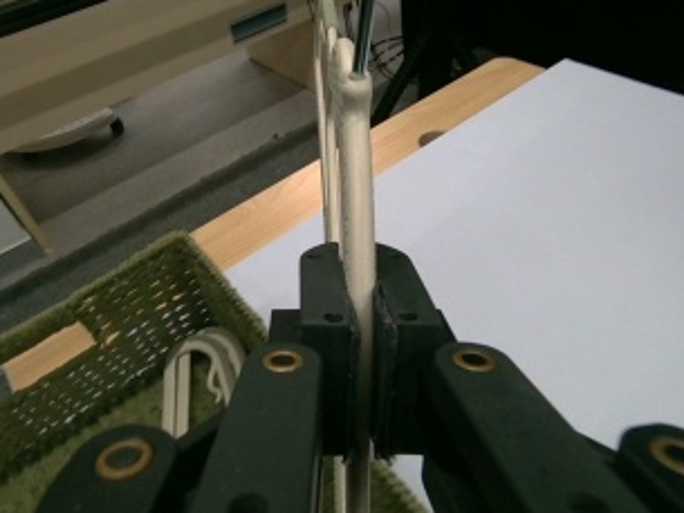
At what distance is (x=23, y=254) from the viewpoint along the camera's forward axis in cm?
133.0

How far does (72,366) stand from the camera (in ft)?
1.092

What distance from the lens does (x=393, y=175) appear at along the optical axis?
1.835ft

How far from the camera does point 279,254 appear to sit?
1.597ft

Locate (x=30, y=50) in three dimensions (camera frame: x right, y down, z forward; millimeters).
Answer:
(-758, -502, 1113)

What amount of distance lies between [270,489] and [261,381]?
0.019 m

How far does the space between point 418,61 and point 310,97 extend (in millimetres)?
473

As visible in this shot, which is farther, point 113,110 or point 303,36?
point 113,110

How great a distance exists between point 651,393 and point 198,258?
0.340m

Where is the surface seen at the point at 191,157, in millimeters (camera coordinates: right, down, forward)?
(-523, -342, 1647)

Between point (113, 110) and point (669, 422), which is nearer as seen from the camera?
point (669, 422)

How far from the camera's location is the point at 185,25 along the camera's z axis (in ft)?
4.376

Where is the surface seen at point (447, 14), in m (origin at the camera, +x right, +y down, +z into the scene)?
(0.304, -0.707, 1.442)

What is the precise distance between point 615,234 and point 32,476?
537 millimetres

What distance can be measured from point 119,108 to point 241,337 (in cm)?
189.1

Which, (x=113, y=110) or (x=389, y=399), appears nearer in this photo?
(x=389, y=399)

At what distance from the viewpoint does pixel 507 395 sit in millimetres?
65

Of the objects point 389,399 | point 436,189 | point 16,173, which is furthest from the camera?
point 16,173

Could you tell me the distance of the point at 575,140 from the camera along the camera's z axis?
22.98 inches

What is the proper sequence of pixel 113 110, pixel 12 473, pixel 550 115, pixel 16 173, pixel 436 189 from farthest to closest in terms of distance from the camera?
pixel 113 110 → pixel 16 173 → pixel 550 115 → pixel 436 189 → pixel 12 473

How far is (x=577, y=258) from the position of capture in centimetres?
46.1

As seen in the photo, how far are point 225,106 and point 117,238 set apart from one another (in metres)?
0.733

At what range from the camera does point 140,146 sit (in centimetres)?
171.0
